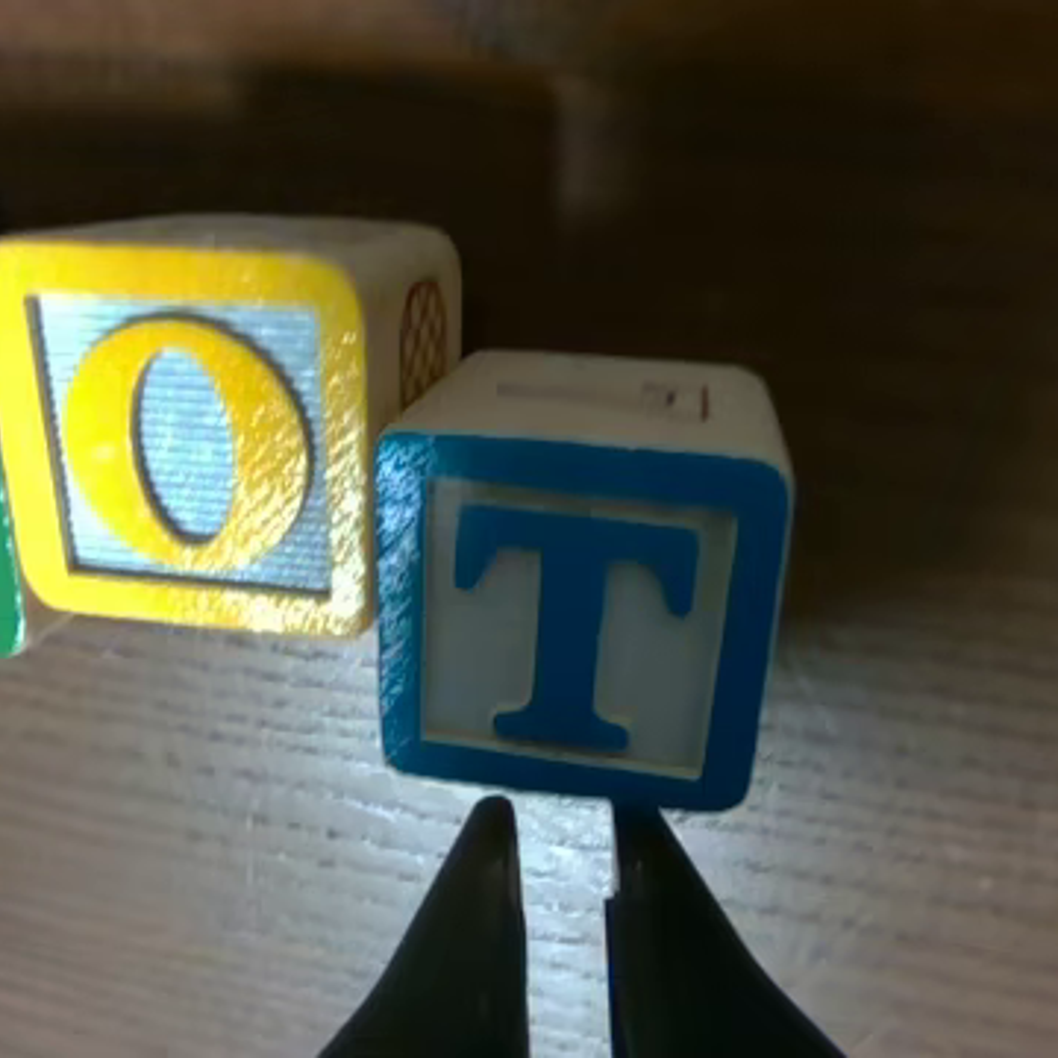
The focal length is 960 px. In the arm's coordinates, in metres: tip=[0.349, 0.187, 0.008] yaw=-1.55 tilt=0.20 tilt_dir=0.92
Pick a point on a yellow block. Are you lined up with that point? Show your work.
Yellow block: pixel (180, 577)
Going straight down, the gripper lands at: (561, 768)
Offset right in the image ≈ -0.026 m
Offset up in the image ≈ 0.035 m
Image right, in the arm's axes = (cos(yaw), sin(yaw)) = (cos(-1.55), sin(-1.55)) = (0.021, -1.000)
Image up, in the arm's axes = (-sin(yaw), cos(yaw)) = (1.000, 0.021)
Move = offset right × image right + offset up × image up = -0.026 × (0.021, -1.000) + 0.035 × (1.000, 0.021) = (0.034, 0.027) m
Target = tip + move = (0.349, 0.187) + (0.034, 0.027) = (0.383, 0.214) m
Length of the move = √(0.034² + 0.027²) = 0.043 m
Lined up (within 0.02 m)? 0.043 ≥ 0.02, so no
